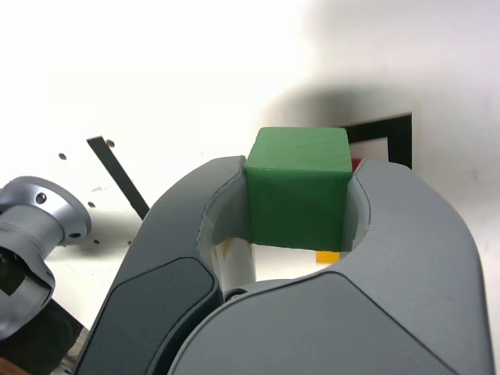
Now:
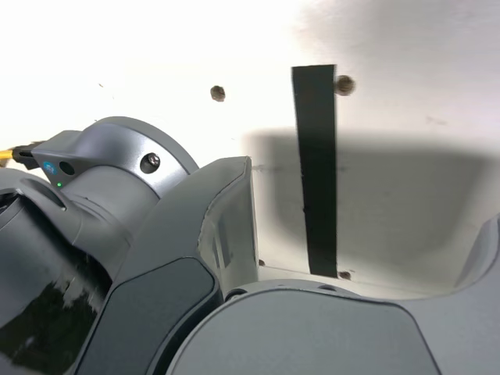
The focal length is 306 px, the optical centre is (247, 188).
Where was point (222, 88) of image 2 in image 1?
[63, 154]
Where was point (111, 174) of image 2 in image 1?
[20, 208]
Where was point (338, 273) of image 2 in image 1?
hidden
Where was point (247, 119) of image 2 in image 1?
[81, 166]
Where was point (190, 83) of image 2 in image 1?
[48, 154]
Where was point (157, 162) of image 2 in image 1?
[45, 196]
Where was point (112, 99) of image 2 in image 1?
[14, 168]
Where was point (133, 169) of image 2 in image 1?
[32, 203]
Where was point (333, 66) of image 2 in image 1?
[101, 137]
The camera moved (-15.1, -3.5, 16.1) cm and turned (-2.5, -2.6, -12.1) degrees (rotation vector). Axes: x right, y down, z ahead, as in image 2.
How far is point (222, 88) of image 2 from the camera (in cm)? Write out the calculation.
Match in image 1: (63, 154)
Lens distortion: small
With the camera's turn undone = (63, 154) rotated by (2.5, 2.6, 12.1) degrees = (92, 106)
Disparity in x = 92 − 222 = -130 px
Pixels from centre = 92 − 247 = -155 px
Depth = (focal length × move right − pixels from centre × move ahead) ÷ disparity = (306 × (-15.1) − (-155) × 16.1) ÷ (-130) = (-4620.6 − (-2495.5)) ÷ (-130) = -2125.1 ÷ (-130) = 16.3 cm
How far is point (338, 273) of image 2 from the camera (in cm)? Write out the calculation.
Match in image 1: hidden, so can't triangulate
Depth by eye ≈ 21.7 cm
